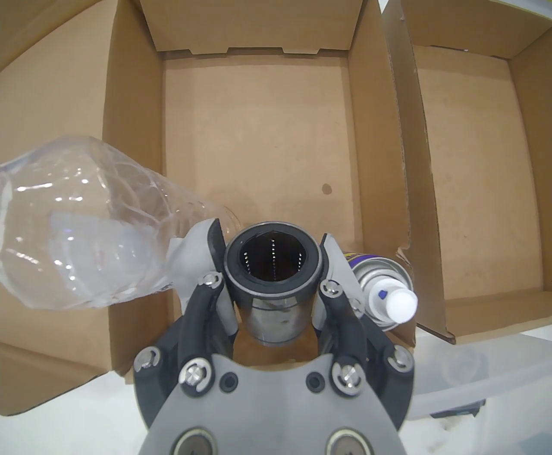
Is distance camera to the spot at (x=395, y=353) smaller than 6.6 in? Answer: yes
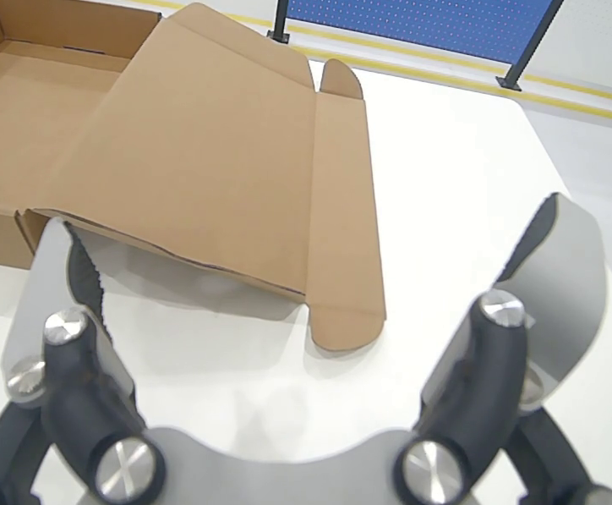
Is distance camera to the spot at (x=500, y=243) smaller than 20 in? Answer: yes
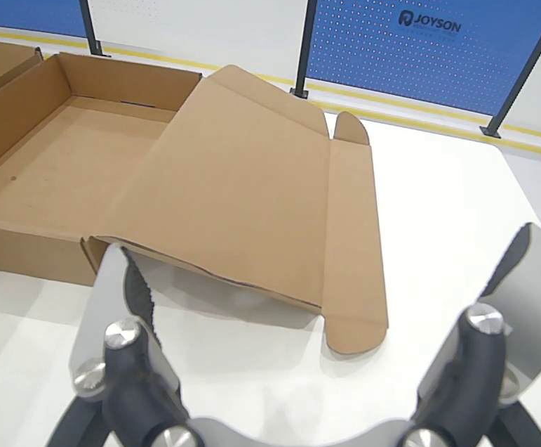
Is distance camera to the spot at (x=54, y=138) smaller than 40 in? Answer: yes
